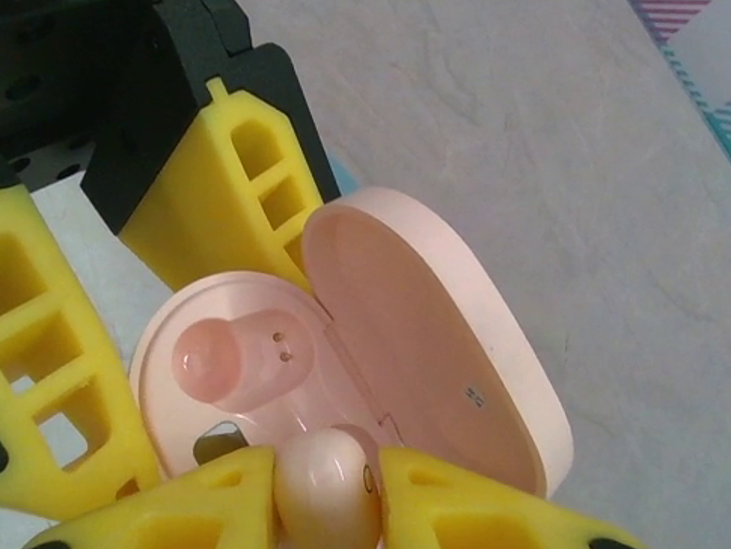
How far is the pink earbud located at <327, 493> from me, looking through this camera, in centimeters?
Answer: Maybe 8cm.
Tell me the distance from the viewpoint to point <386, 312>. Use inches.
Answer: Around 4in.
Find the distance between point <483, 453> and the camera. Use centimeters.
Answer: I'd say 10cm.
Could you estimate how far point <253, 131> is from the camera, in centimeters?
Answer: Looks like 11cm.
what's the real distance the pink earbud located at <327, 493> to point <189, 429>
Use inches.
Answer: They're about 1in apart.
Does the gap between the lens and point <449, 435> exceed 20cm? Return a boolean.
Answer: False
